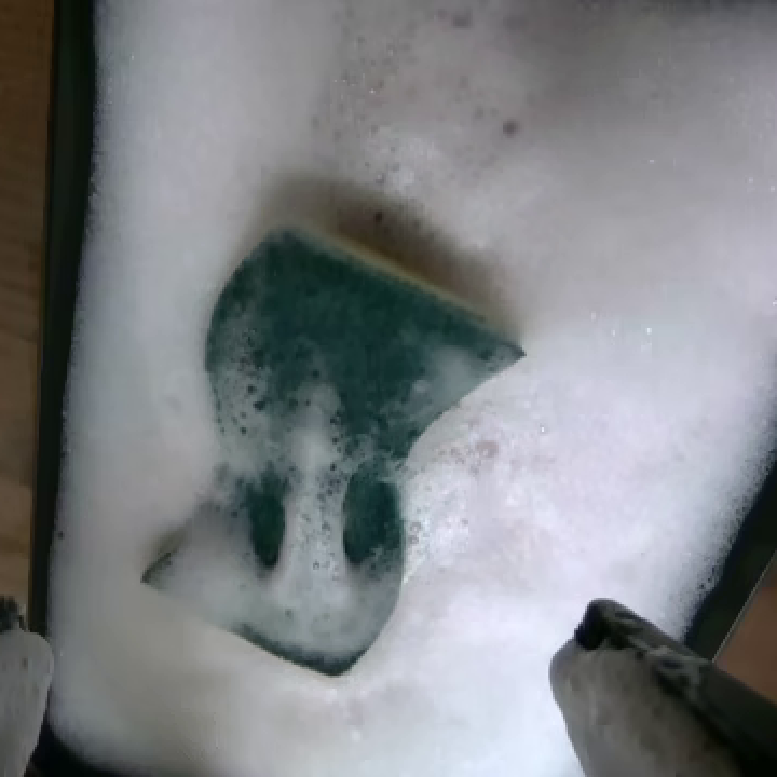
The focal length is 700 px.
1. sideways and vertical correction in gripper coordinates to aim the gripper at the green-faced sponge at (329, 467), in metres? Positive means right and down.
[0.008, 0.030]
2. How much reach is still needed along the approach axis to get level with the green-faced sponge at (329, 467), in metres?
0.090
